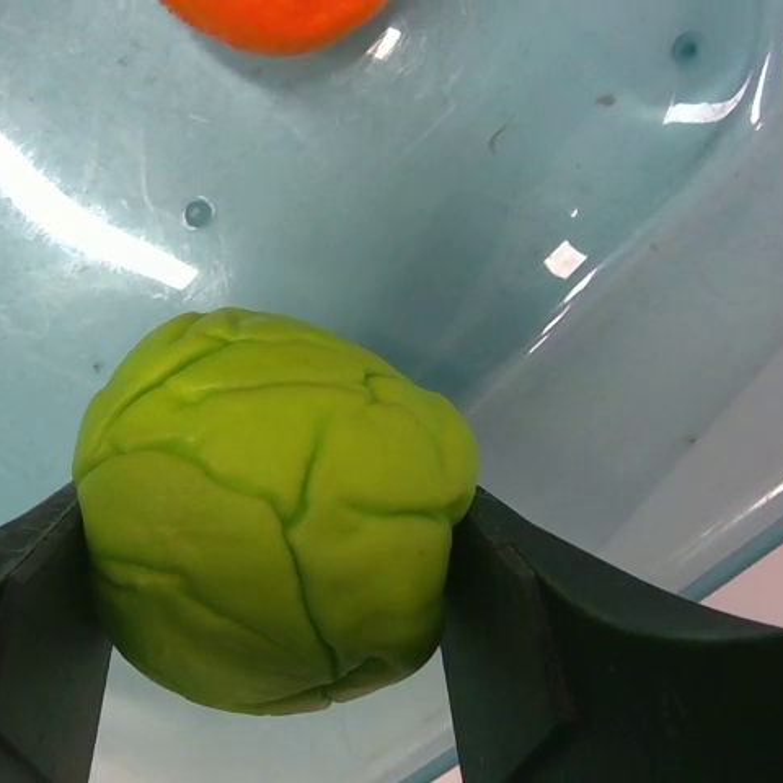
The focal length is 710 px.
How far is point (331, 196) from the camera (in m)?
0.20
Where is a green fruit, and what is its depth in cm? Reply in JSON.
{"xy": [274, 441], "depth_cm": 10.3}
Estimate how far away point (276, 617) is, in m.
0.10
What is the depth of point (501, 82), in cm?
18.5
